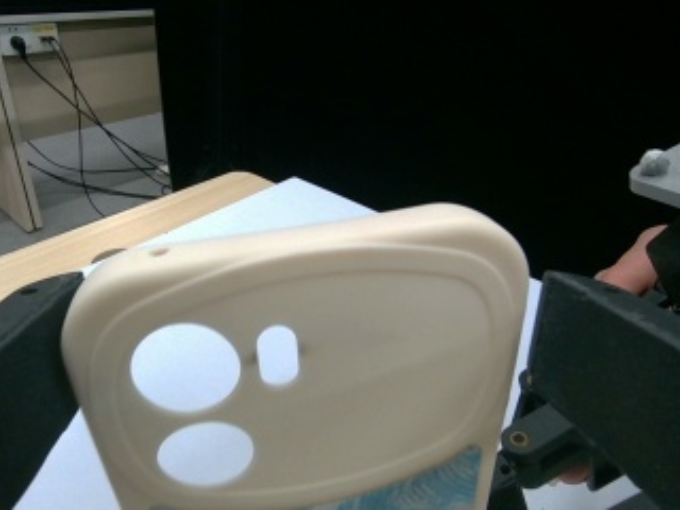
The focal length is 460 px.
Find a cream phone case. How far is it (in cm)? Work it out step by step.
Location: (300, 394)
Edges: (66, 358), (515, 355)
Size in pixels = √((515 - 66)² + (358 - 355)²) = 449 px
Real size ≈ 8.4 cm
Distance from the camera = focal length · real size / size in pixels = 460 · 8.4 / 449 = 8.6 cm
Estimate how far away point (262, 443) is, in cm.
9.3
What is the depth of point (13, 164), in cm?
151.5
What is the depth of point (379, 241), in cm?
7.8
